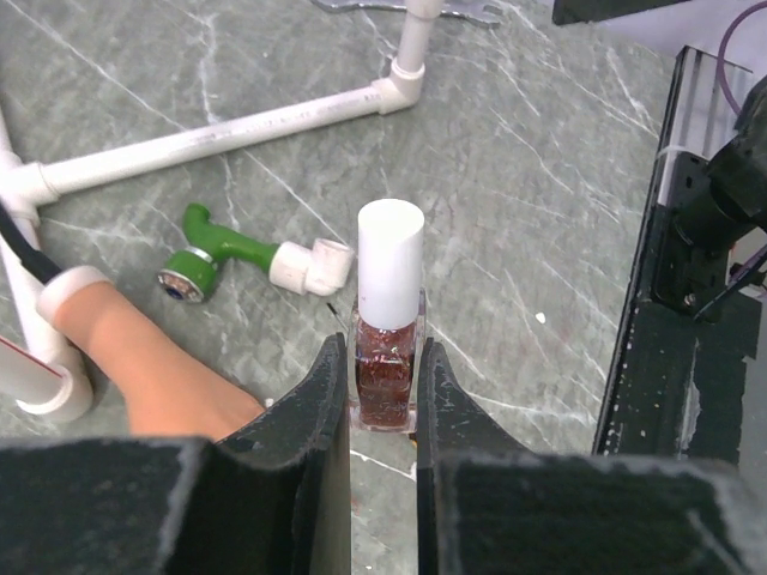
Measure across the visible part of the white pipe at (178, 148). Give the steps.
Real span ~ 30.2 cm
Endpoints: (45, 181), (379, 100)
Span in the image = sqrt((379 - 45)**2 + (181 - 100)**2) = 344 px
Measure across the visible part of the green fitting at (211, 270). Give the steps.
Real span ~ 6.6 cm
Endpoints: (196, 302), (232, 230)
Span in the image = sqrt((232 - 196)**2 + (302 - 230)**2) = 80 px
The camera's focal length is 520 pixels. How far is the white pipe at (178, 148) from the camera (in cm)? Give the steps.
Depth = focal length * real span / span in the image = 520 * 30.2 / 344 = 45.7 cm
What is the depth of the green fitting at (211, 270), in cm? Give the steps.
Depth = focal length * real span / span in the image = 520 * 6.6 / 80 = 42.9 cm
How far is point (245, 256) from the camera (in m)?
0.427
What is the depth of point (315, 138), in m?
0.512
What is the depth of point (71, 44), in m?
0.510
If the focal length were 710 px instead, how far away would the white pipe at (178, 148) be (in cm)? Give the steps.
Depth = focal length * real span / span in the image = 710 * 30.2 / 344 = 62.3 cm
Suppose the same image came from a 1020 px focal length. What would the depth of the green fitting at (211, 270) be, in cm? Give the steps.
Depth = focal length * real span / span in the image = 1020 * 6.6 / 80 = 84.2 cm
